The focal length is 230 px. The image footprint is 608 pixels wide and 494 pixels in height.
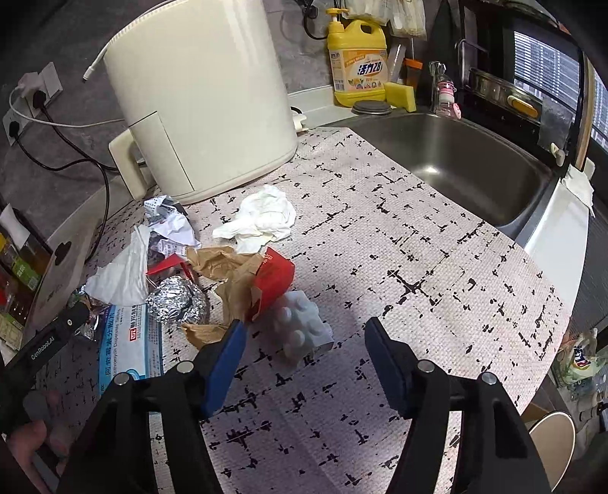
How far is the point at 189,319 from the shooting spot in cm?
14.8

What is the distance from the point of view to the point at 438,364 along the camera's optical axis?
0.120m

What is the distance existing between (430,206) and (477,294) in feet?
0.334

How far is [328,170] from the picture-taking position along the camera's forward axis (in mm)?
259

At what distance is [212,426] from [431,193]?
28.7 cm

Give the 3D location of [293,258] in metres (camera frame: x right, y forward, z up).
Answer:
(-0.009, 0.195, 0.002)

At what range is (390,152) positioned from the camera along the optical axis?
16.90 inches

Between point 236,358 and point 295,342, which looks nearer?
point 236,358

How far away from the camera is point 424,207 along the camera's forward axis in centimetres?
20.1

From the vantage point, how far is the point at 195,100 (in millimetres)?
172

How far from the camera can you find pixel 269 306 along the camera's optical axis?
151mm

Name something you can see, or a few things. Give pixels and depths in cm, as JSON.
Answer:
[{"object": "pale blue plastic brick", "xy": [304, 327], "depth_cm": 13.3}, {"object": "foil ball", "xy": [175, 300], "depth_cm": 14.1}, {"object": "steel sink", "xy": [456, 152], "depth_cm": 39.9}, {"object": "medicine box", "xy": [129, 346], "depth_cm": 13.7}]

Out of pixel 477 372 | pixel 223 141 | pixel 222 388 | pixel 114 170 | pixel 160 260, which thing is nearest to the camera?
pixel 222 388

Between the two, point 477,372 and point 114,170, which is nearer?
point 477,372

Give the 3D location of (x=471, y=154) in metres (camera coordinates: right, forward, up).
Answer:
(0.363, 0.371, 0.231)

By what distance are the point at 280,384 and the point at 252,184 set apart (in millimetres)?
231

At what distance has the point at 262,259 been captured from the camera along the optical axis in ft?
0.523

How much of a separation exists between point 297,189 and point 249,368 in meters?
0.182
